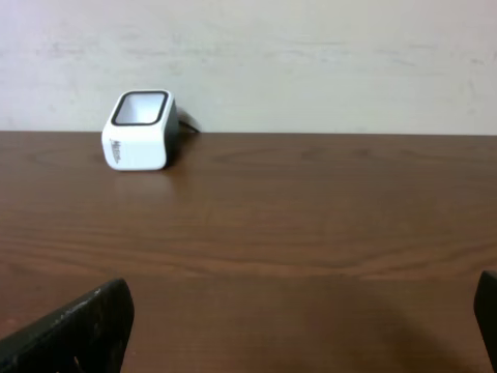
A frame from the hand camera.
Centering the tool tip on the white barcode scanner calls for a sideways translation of 0.22 metres left.
